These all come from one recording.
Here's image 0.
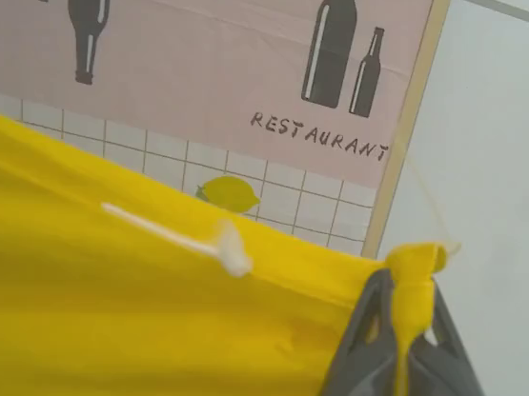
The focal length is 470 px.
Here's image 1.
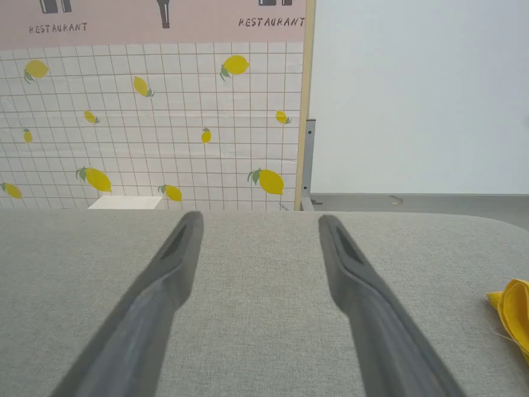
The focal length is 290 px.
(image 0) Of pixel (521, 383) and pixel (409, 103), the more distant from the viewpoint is pixel (521, 383).
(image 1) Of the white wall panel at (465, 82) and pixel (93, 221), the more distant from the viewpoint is the white wall panel at (465, 82).
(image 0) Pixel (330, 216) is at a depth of 0.616 metres.
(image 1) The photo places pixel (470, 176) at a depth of 1.132 metres.
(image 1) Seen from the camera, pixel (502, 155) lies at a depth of 1.094 metres.
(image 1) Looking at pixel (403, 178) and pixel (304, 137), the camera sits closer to pixel (304, 137).
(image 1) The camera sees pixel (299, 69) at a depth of 0.809 metres.
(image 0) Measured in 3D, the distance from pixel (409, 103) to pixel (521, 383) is 0.651 metres.
